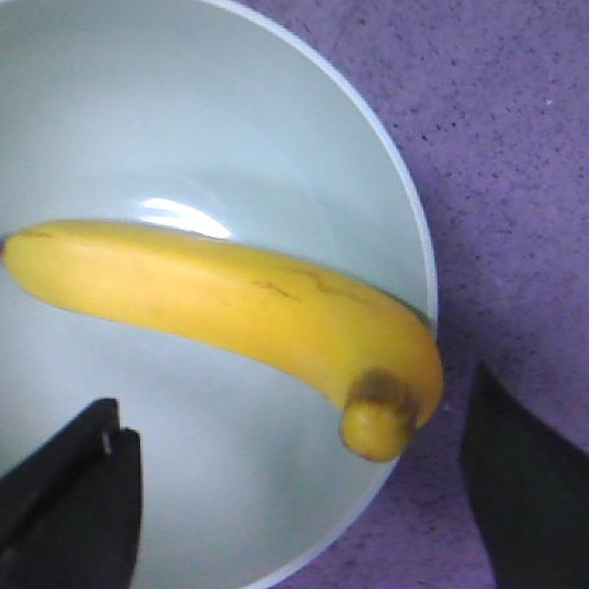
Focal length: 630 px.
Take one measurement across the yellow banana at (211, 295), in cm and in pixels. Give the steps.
Actual span ≈ 16.2 cm
Edge pixels: (59, 221), (436, 405)
Span in the image = sqrt((436 - 59)^2 + (405 - 221)^2) = 420 px
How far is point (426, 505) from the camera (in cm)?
30.0
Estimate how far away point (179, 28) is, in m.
0.215
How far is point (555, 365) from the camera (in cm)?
31.8
